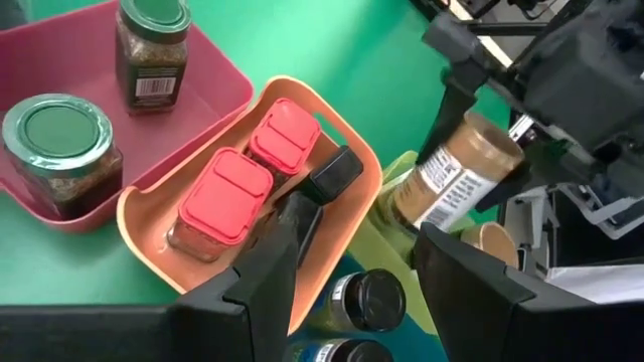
Measured in 3D, the distance from the spot at pixel (579, 216) to the spot at pixel (557, 205) is 6.2 in.
Measured in 3D, the distance from the spot at pixel (591, 144) to the spot at pixel (169, 34) is 10.4 in.
Measured in 3D, the distance from the spot at pixel (585, 265) to the spot at pixel (36, 279) is 103.7 in.
Looking through the camera, the spot at pixel (585, 265) is about 80.4 in away.
Relative to the camera, the spot at pixel (591, 144) sits at a depth of 6.7 in.
Along the camera's viewing axis, the spot at pixel (579, 216) is 86.1 in out.
The spot at pixel (36, 279) sits 8.9 in from the camera.
